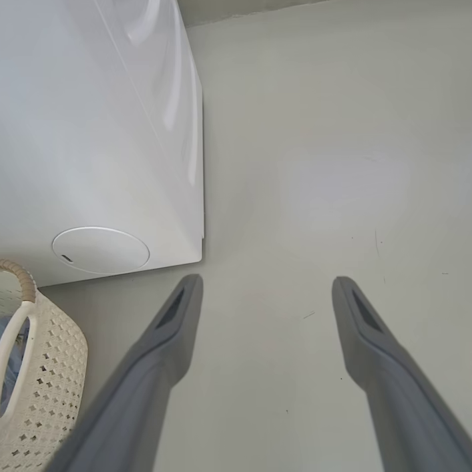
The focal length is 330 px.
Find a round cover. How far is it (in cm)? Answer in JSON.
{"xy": [100, 249], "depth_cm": 37.7}
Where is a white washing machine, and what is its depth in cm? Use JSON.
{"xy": [30, 125], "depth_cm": 23.6}
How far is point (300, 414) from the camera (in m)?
0.324
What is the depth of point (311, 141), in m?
0.543
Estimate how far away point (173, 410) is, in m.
0.345
